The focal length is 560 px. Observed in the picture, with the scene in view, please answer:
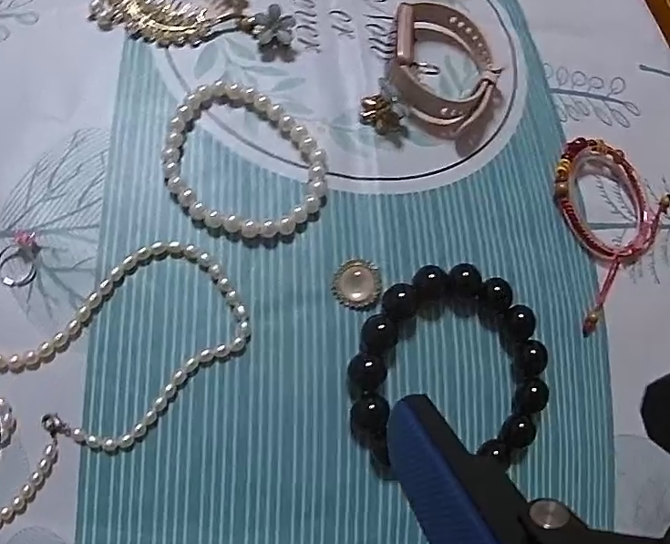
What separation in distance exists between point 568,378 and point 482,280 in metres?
0.061

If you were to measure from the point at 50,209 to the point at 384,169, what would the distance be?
0.483ft

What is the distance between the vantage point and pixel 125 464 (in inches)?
7.44

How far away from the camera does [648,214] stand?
278mm

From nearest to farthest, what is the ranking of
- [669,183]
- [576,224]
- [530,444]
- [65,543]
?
[65,543] < [530,444] < [576,224] < [669,183]

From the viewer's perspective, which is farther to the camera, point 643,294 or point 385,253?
point 643,294

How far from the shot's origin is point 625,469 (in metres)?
0.230

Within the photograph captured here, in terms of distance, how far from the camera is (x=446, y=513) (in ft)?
0.306

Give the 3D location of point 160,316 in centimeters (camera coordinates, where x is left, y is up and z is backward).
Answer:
(6.7, -1.8, -20.8)

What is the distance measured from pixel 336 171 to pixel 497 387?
0.116 m

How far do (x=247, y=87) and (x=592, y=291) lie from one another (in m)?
0.193

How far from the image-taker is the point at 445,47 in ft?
0.929

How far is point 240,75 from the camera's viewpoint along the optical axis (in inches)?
9.89

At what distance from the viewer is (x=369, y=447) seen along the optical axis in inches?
8.26

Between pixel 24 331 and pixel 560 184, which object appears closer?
pixel 24 331

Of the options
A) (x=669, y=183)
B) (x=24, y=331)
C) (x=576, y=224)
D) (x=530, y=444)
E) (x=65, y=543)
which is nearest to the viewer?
(x=65, y=543)

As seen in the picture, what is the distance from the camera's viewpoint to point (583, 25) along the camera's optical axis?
0.320m

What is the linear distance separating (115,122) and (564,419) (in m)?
0.242

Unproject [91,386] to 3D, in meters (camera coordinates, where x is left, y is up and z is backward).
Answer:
(0.090, -0.045, -0.194)

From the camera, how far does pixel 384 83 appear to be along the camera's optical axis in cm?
26.2

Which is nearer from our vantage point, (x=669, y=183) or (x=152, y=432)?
(x=152, y=432)

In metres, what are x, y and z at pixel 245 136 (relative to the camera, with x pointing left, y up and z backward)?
(0.039, 0.060, -0.241)

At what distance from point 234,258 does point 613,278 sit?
18.6 centimetres
